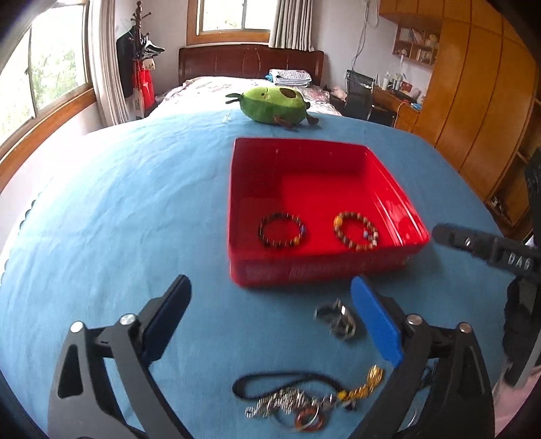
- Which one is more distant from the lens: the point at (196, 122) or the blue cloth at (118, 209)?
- The point at (196, 122).
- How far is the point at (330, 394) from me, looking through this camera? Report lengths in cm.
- 15.2 centimeters.
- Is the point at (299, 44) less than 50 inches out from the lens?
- No.
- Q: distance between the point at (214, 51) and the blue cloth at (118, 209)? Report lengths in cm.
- 262.0 centimeters.
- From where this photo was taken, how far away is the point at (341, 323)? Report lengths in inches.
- 7.6 inches.
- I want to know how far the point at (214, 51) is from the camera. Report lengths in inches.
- 71.8 inches.
